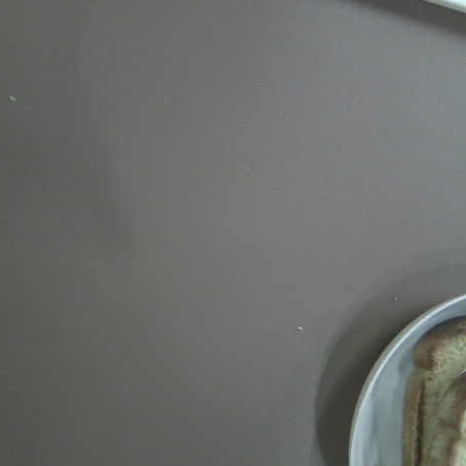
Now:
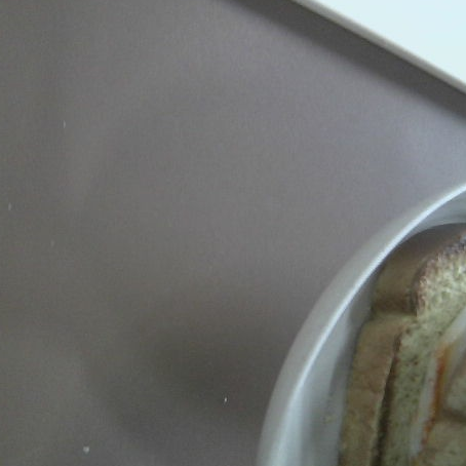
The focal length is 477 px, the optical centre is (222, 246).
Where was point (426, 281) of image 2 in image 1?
moved
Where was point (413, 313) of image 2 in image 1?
moved
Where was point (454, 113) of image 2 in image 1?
out of view
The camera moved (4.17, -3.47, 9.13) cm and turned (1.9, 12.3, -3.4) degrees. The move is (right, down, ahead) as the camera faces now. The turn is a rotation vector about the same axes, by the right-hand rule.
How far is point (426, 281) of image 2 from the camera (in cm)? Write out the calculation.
In image 1: it moved, so can't triangulate
Depth by eye ≈ 14.6 cm
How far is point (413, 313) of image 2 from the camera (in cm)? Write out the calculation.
In image 1: it moved, so can't triangulate
Depth by eye ≈ 14.7 cm
